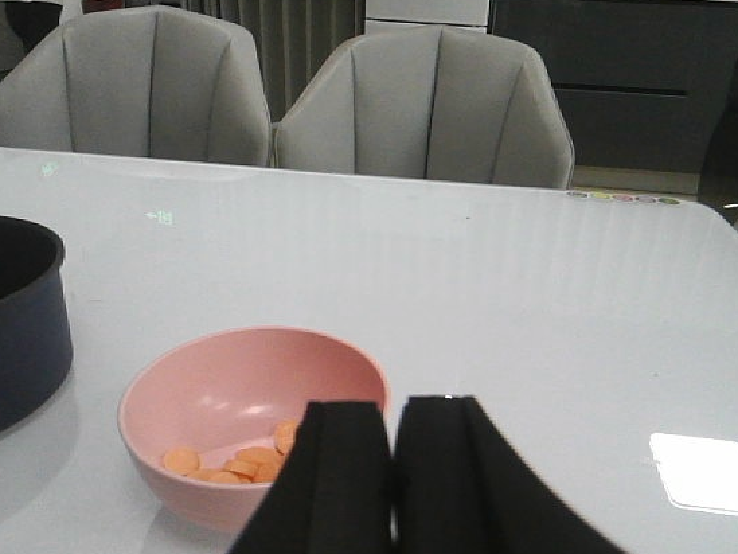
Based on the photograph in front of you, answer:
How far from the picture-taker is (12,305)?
37.6 centimetres

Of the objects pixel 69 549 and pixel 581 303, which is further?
pixel 581 303

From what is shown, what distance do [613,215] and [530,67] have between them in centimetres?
38.5

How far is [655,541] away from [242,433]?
0.236m

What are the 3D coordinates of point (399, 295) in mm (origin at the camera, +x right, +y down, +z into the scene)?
(27, 16, 575)

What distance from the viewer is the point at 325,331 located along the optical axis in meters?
0.520

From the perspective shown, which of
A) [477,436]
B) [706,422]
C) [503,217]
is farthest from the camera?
[503,217]

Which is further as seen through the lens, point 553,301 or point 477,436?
point 553,301

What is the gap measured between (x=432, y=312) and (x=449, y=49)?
2.269ft

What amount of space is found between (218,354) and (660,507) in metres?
0.267

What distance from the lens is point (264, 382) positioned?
0.411 metres

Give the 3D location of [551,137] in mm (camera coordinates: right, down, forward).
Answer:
(276, -210, 987)

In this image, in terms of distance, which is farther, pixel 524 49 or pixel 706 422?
pixel 524 49

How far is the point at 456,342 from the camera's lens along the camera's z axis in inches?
20.07

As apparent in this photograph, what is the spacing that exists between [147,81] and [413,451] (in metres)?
1.179

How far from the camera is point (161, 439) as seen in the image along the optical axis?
368mm

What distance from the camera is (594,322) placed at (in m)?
0.544

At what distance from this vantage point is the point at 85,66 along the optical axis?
3.688 ft

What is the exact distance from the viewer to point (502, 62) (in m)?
1.064

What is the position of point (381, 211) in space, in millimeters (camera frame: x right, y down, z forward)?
(14, -75, 755)

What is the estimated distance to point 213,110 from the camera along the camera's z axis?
3.629 ft

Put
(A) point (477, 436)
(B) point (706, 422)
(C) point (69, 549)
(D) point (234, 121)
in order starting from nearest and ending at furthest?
(A) point (477, 436) < (C) point (69, 549) < (B) point (706, 422) < (D) point (234, 121)

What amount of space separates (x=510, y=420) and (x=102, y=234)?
1.509 ft
